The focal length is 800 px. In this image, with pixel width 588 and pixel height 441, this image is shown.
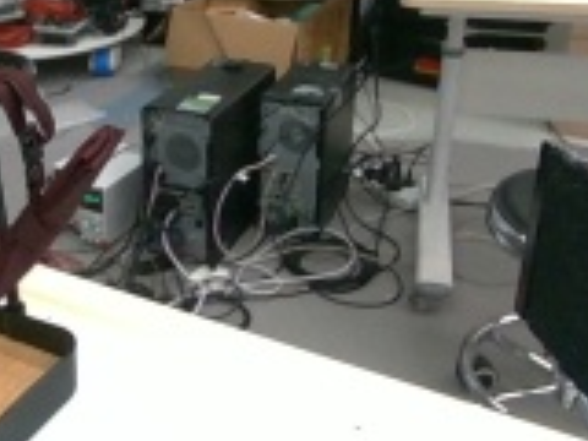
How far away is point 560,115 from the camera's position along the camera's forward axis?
1885 mm

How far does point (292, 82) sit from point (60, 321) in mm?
1463

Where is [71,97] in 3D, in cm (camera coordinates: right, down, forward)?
(-80.9, -44.7, 280.6)

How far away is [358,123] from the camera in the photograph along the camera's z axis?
2.599 meters

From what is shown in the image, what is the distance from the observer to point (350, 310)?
5.552 feet

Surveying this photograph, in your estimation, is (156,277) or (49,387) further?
(156,277)

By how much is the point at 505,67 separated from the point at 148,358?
59.79 inches

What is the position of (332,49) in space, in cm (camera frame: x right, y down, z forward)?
(12.2, -59.4, 281.5)

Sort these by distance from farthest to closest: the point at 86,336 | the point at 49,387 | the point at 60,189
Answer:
the point at 86,336 → the point at 49,387 → the point at 60,189

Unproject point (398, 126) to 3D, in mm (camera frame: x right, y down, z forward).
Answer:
(315, -301, 2639)

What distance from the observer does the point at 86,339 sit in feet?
1.565

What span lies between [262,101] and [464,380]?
0.737 m

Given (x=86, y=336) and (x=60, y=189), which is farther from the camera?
(x=86, y=336)

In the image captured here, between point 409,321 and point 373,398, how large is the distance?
120.8 centimetres

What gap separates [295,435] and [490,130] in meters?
2.320

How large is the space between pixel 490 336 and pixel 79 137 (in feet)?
4.751

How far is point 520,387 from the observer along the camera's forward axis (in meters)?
1.482

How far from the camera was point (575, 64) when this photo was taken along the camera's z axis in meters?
1.817

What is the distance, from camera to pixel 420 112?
276.6 cm

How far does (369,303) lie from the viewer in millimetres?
1724

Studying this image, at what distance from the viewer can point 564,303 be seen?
0.347 feet

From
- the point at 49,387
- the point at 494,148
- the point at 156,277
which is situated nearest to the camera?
the point at 49,387

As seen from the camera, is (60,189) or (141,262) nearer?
(60,189)
